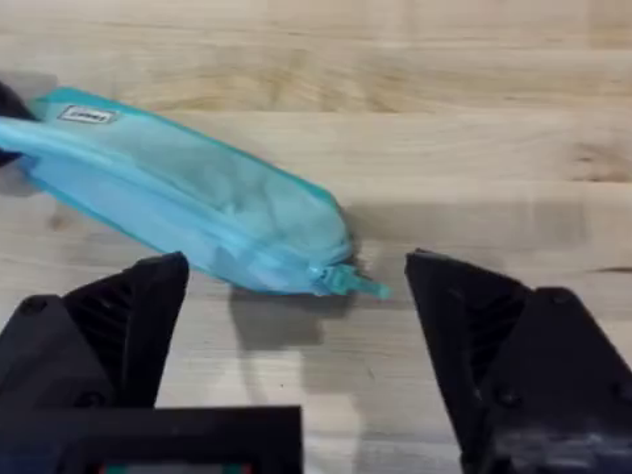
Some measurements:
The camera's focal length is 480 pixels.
Operator: How far away does point column 71, row 140 sit from the point where this was shot (cm)? Round it.
Robot: 25 cm.
Operator: camera to point column 260, row 65 distance pls
(Unit: cm) Round it.
Robot: 34 cm.
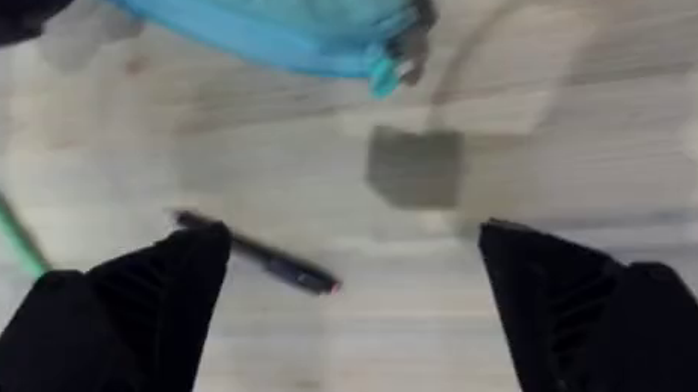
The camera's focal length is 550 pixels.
Operator: How far away does point column 87, row 206 sit from the point where this was shot (cm)? Round it.
Robot: 44 cm.
Operator: camera to point column 41, row 136 distance pls
(Unit: cm) Round it.
Robot: 44 cm.
